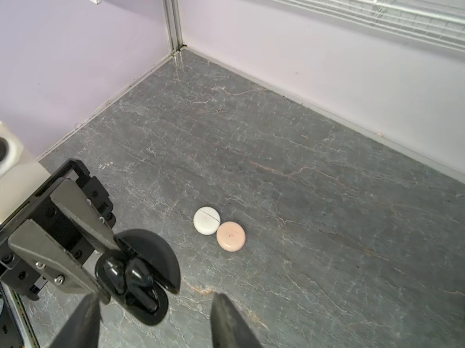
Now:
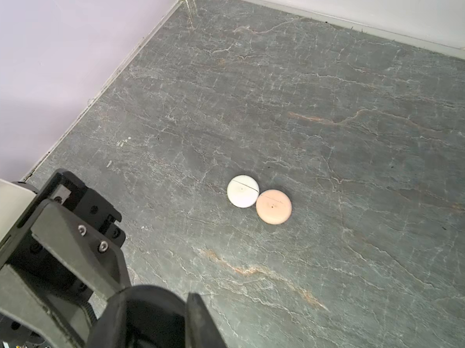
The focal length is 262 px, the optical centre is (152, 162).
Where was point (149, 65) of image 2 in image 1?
[137, 103]
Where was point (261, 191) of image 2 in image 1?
[222, 222]
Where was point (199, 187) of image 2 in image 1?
[170, 213]
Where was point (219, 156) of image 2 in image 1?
[189, 188]
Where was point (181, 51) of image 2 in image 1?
[166, 97]
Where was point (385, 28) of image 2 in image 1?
[325, 108]
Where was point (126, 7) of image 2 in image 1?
[124, 52]
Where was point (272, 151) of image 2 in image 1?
[233, 190]
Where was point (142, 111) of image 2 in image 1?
[126, 141]
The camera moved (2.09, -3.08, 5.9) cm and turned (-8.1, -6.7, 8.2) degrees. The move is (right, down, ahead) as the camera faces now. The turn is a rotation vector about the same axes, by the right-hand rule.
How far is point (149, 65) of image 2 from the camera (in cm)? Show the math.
Match in image 1: (137, 103)
Lens distortion: small, but non-square pixels can throw off triangulation
Depth by eye ≈ 64.4 cm
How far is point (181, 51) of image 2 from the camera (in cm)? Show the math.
Match in image 1: (166, 97)
Lens distortion: small, but non-square pixels can throw off triangulation
Depth by eye ≈ 62.2 cm
